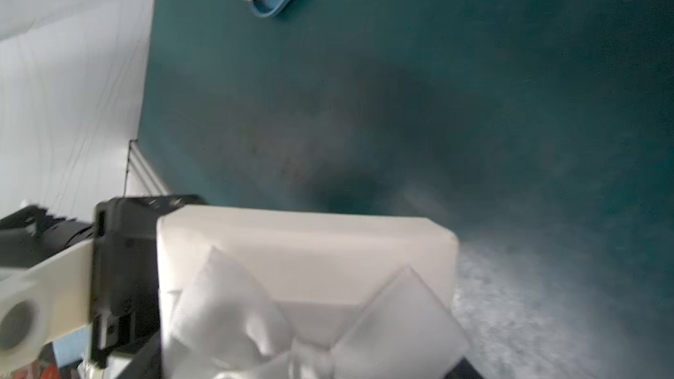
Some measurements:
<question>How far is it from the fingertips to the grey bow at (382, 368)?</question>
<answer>3.6 centimeters.</answer>
